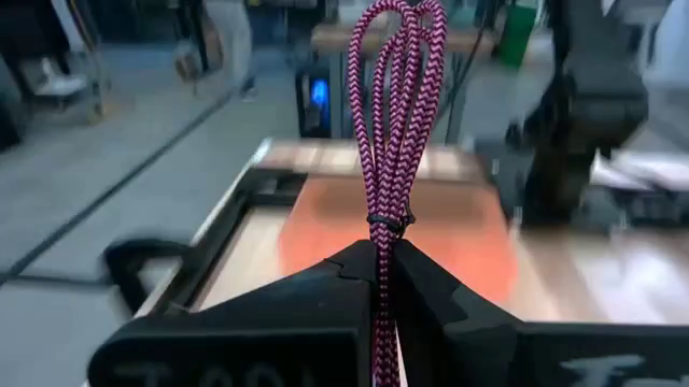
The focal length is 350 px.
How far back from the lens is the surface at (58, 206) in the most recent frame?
Close to 6.0 ft.
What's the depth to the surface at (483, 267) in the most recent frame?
Somewhere near 0.9 ft.
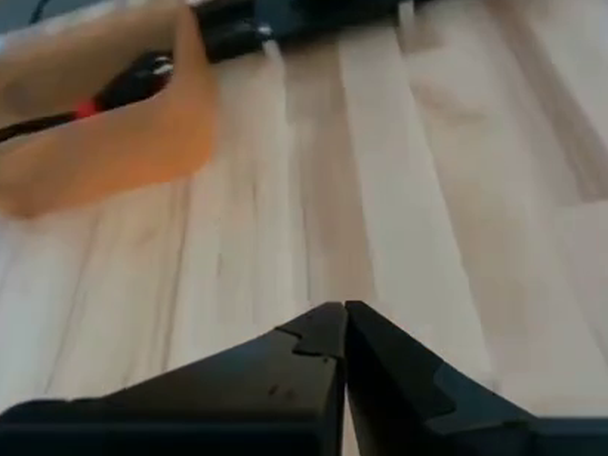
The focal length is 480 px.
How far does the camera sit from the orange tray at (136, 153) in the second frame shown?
Estimated at 1.0 ft.
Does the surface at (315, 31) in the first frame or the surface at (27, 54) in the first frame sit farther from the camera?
The surface at (27, 54) in the first frame lies farther out.
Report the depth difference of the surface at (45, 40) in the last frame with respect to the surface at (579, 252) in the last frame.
About 0.5 ft further away.
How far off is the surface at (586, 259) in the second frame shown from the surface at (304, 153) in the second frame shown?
Around 0.6 ft.
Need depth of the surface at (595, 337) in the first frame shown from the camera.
Close to 0.1 ft.
